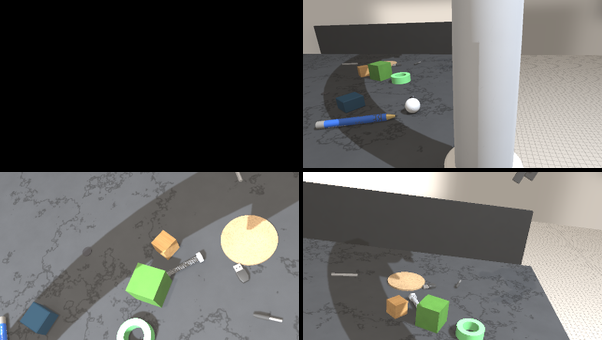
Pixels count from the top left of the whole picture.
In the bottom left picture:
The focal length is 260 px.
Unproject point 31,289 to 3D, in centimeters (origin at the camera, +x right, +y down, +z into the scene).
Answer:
(-21.4, 6.2, 50.9)

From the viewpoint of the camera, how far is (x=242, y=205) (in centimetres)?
44.9

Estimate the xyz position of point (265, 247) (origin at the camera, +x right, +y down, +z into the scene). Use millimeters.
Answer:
(183, -14, 401)

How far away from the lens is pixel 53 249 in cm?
53.4

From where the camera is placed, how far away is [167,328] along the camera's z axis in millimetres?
401

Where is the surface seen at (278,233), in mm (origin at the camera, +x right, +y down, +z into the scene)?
(209, -36, 408)

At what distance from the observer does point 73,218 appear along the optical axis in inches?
21.73

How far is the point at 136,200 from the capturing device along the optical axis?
52.4 centimetres

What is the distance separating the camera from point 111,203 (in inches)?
21.24

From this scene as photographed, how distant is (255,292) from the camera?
0.382 meters

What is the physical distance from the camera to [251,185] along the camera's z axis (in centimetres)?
46.0

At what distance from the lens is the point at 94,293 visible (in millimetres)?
465
